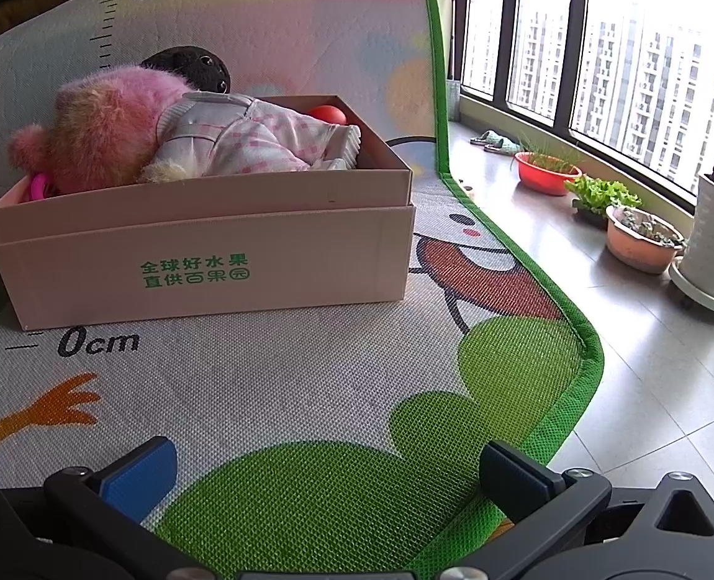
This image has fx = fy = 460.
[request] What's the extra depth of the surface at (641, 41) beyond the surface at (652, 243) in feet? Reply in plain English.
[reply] 1.1 ft.
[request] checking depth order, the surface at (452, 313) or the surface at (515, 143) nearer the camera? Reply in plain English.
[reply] The surface at (452, 313) is nearer.
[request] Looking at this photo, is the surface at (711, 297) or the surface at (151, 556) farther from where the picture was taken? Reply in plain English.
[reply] The more distant is the surface at (711, 297).
